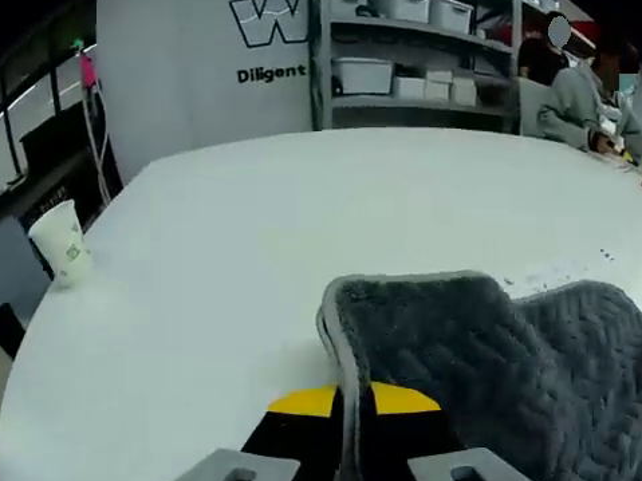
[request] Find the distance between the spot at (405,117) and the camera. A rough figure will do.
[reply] roughly 230 cm
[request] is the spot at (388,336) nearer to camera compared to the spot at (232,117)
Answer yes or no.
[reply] yes
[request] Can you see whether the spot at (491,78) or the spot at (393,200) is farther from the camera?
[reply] the spot at (491,78)
